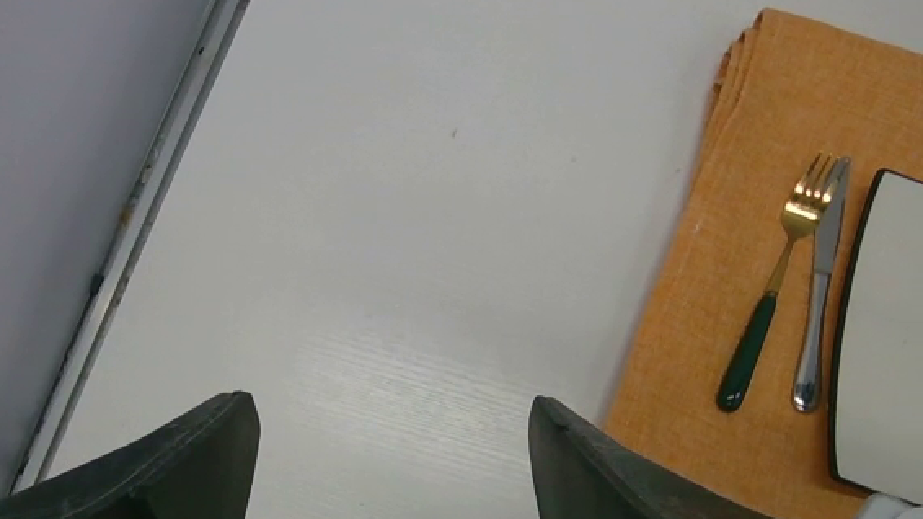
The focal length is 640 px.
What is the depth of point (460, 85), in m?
0.49
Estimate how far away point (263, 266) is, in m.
0.46
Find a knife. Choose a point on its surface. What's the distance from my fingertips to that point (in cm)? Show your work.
Where the fingertips would meet: pixel (390, 403), depth ~ 15.0 cm
Knife: pixel (806, 392), depth ~ 40.8 cm
Forward = object depth - fingertip depth = 40.8 - 15.0 = 25.8 cm
Right of the fingertips ~ 26.0 cm
Down from the fingertips ~ 2.1 cm
Distance = sqrt(forward**2 + right**2 + down**2) = sqrt(25.8**2 + 26.0**2 + 2.1**2) = 36.7 cm
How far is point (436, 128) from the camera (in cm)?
47.8
